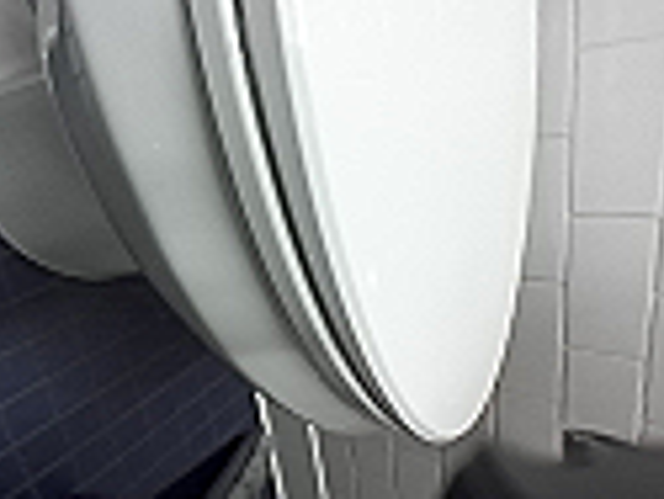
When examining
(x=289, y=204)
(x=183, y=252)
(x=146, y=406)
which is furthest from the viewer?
(x=146, y=406)

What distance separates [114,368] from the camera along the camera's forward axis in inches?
23.41

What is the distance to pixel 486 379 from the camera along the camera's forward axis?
0.36 m

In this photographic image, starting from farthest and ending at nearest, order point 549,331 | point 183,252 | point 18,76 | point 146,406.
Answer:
point 146,406, point 549,331, point 18,76, point 183,252

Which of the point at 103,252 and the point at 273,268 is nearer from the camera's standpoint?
the point at 273,268

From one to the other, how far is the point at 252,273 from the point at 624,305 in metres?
0.43

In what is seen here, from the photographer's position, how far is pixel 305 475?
2.626 feet

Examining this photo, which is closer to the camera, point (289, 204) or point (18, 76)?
point (289, 204)

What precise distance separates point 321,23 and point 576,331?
0.47 m

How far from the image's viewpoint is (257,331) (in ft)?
0.75

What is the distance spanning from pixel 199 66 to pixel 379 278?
0.11 metres

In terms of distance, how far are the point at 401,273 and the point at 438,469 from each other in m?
0.53

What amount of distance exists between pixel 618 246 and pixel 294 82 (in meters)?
0.43

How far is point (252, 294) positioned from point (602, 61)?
402mm

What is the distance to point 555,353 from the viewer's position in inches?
21.14

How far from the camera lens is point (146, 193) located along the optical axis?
19.9 centimetres

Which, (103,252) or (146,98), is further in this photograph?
(103,252)

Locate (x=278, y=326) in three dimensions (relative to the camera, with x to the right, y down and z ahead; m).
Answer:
(-0.025, 0.036, 0.223)

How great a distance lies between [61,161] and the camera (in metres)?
0.39

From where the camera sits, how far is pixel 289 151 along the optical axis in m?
0.17

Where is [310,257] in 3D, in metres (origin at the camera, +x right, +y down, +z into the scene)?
(-0.008, 0.003, 0.185)

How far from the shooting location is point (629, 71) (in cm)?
42.6

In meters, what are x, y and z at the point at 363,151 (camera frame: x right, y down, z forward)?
(0.013, -0.040, 0.196)
